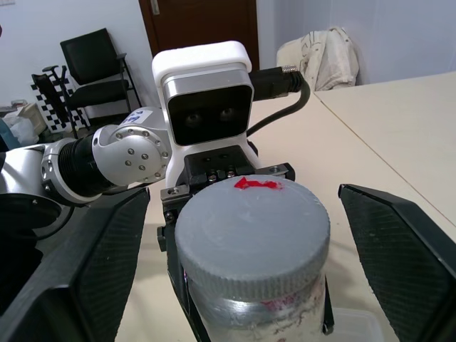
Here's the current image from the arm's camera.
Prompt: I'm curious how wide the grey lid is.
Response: It measures about 1.7 inches.

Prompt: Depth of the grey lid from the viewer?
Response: Maybe 3.0 inches.

